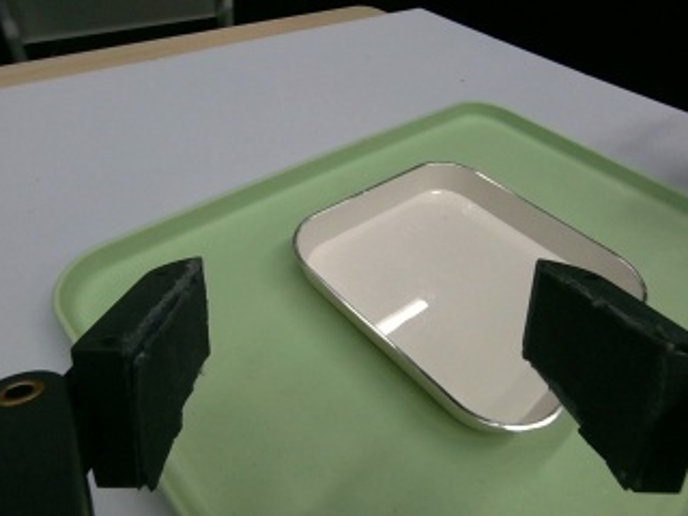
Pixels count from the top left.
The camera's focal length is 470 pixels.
Tell me how far it is between the spot at x=557, y=302 and the spot at x=502, y=228. (in inches) -> 8.9 inches
Can you tell me whether the spot at x=557, y=302 or the spot at x=426, y=366 is closer to the camera? -> the spot at x=557, y=302
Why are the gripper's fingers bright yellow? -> They aren't yellow; the gripper's fingers are black.
Guess how far the dish near x=456, y=282 is from the lens. (in inches) -> 10.5 inches
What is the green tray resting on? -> The green tray is resting on a pale table.
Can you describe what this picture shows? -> A robot gripper's two dark fingers reach over a shallow white dish with a metallic rim, which sits on a green tray on a pale table.
